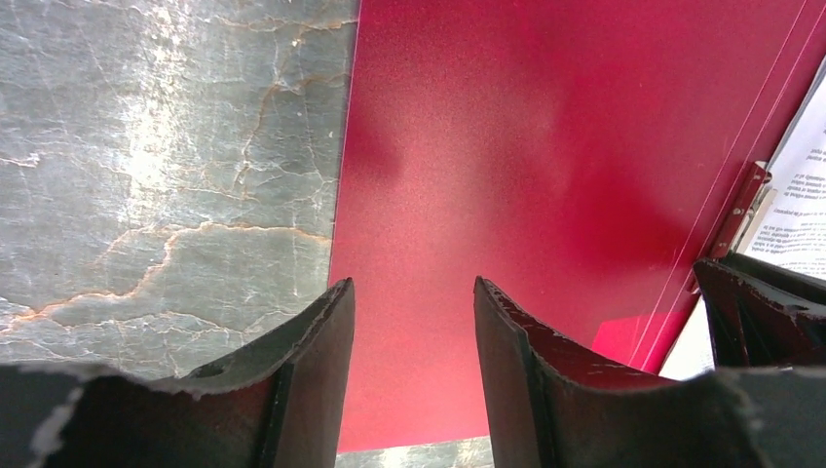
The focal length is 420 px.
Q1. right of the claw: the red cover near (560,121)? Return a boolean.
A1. True

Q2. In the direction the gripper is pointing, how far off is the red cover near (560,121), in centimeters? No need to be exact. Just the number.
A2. 9

